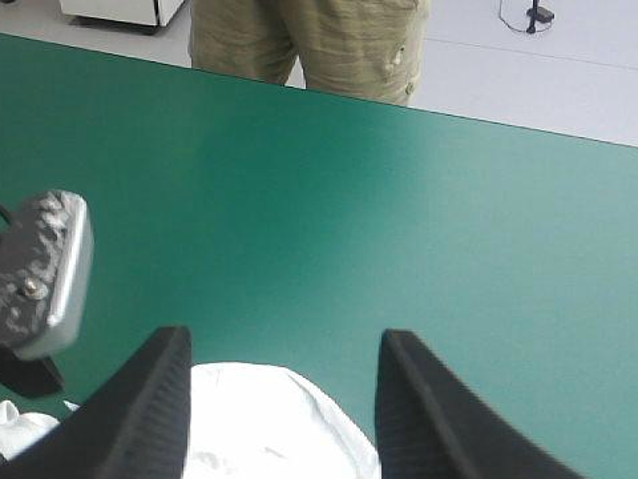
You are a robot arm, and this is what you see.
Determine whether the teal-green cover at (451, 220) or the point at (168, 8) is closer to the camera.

teal-green cover at (451, 220)

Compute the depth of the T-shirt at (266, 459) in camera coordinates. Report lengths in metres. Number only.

0.46

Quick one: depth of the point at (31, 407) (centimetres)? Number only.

48

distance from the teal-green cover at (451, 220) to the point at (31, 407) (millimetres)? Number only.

399

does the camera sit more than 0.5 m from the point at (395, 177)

Yes

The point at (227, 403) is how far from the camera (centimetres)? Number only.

49

